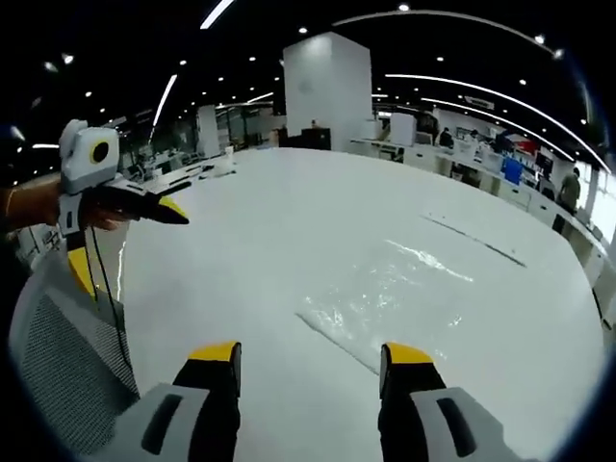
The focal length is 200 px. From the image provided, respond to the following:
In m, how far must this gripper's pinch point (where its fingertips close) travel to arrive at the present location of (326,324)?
0.083

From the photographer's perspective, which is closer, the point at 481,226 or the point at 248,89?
the point at 481,226

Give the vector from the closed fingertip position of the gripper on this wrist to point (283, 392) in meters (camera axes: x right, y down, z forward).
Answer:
(-0.033, 0.073, 0.015)

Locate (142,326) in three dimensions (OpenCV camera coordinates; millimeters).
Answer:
(-216, 106, 182)

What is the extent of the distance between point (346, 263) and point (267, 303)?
127 mm

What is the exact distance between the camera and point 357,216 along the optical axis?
1.370 feet

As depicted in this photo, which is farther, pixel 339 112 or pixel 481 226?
pixel 339 112

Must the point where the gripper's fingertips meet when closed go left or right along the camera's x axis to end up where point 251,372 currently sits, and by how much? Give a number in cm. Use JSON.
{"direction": "left", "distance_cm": 6.4}

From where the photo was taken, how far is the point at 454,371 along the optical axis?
0.136 meters

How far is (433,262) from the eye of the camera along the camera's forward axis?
11.12 inches

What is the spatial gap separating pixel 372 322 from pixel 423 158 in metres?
2.115

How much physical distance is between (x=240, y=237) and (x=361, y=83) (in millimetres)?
2823

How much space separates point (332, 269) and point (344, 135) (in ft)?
7.959

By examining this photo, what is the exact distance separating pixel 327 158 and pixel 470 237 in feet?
2.757

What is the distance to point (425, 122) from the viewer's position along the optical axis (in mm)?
2458

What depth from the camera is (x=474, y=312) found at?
0.626 feet

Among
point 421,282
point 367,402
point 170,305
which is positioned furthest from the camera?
point 421,282

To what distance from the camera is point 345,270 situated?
0.906 feet

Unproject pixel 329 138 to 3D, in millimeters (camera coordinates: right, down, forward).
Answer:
(255, -1301, 2209)

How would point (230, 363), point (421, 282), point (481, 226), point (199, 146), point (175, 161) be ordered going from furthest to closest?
point (199, 146)
point (175, 161)
point (481, 226)
point (421, 282)
point (230, 363)

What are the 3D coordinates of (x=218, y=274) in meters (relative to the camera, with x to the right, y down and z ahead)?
(-0.130, 0.043, 0.274)

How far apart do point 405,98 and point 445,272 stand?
19.737 feet

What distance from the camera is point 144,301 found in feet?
0.714

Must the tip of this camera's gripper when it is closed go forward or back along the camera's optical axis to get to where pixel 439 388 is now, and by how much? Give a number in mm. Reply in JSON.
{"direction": "back", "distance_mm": 74}

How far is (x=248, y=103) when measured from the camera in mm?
4501

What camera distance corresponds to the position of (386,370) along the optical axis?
7.8 centimetres
